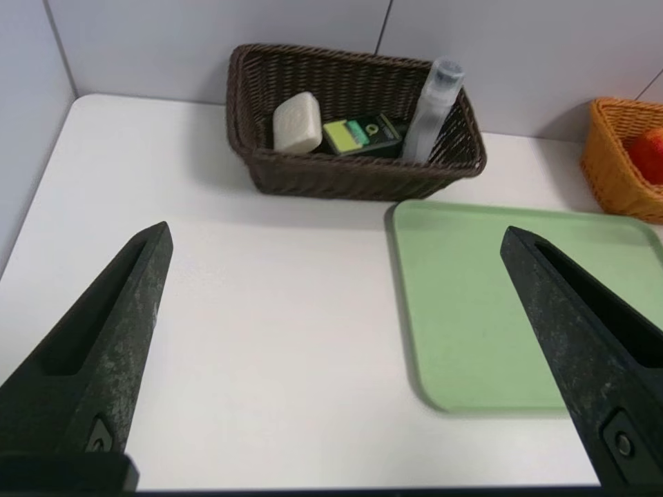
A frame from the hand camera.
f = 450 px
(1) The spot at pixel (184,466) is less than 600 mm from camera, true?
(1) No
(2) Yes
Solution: 2
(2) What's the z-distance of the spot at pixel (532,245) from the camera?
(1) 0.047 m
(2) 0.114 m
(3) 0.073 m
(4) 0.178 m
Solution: 2
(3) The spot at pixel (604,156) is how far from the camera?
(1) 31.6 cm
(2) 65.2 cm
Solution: 2
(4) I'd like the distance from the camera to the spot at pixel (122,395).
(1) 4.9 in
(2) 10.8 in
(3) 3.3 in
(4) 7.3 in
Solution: 3
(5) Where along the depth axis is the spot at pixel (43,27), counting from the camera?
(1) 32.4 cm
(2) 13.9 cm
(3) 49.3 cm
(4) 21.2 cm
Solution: 3
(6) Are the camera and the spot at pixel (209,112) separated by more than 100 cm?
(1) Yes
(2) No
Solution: 2
